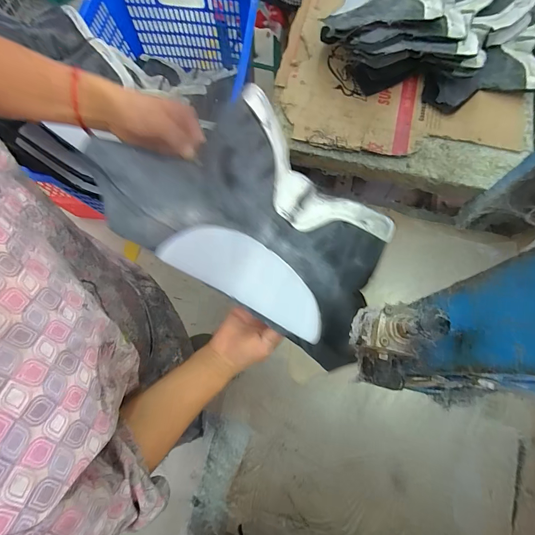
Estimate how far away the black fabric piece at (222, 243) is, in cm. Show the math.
Opposite edges: (89, 138), (357, 312)
Real size ≈ 38.2 cm
Size in the image = √((357 - 89)² + (312 - 138)²) = 320 px
Focal length ≈ 340 px
Distance = focal length · real size / size in the image = 340 · 38.2 / 320 = 40.6 cm
